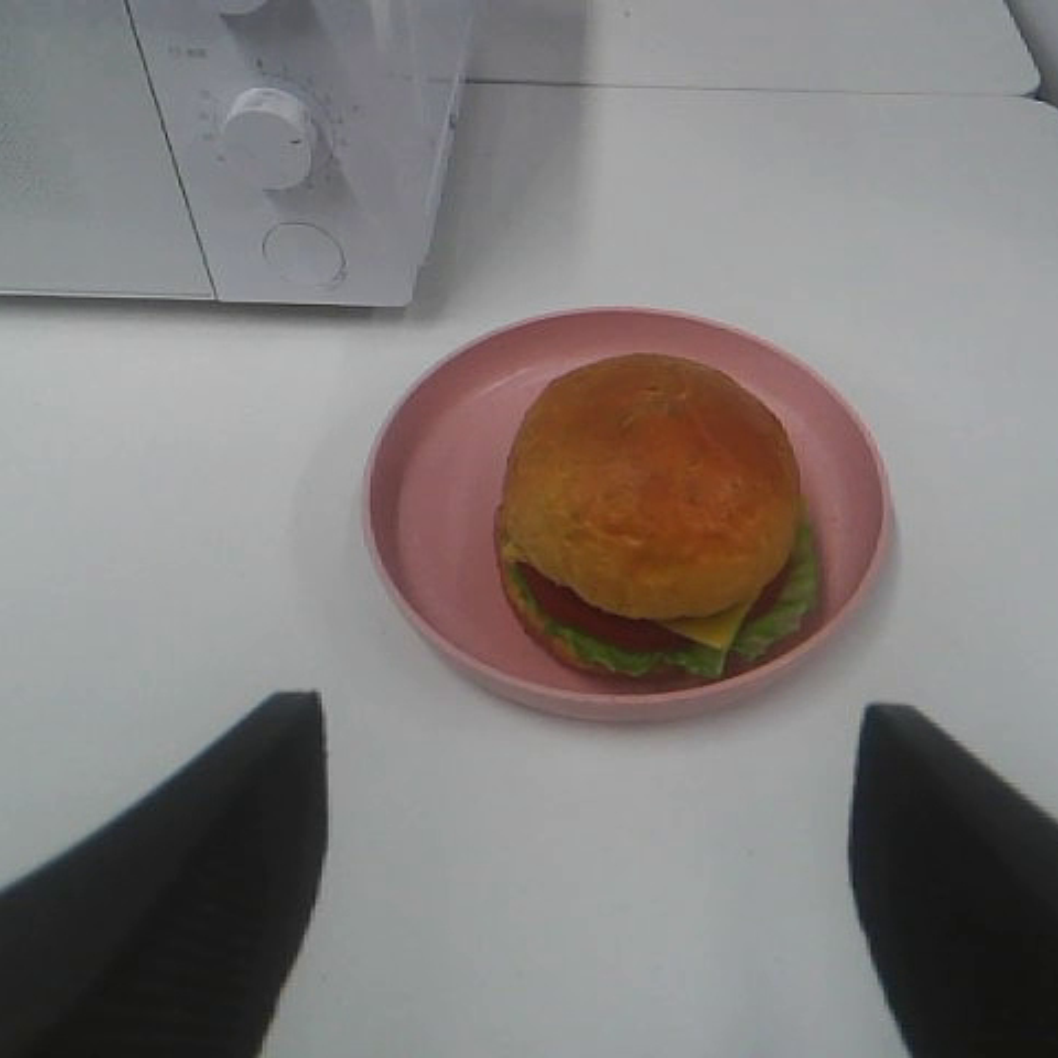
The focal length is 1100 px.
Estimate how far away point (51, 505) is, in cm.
45.3
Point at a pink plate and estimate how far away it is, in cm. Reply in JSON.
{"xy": [444, 446], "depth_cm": 46.5}
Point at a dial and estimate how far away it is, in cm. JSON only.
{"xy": [272, 142], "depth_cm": 43.9}
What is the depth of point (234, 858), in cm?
9.6
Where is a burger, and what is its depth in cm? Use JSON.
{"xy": [653, 534], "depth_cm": 34.3}
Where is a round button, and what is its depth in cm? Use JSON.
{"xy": [300, 252], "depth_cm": 50.2}
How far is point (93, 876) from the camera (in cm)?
8.3
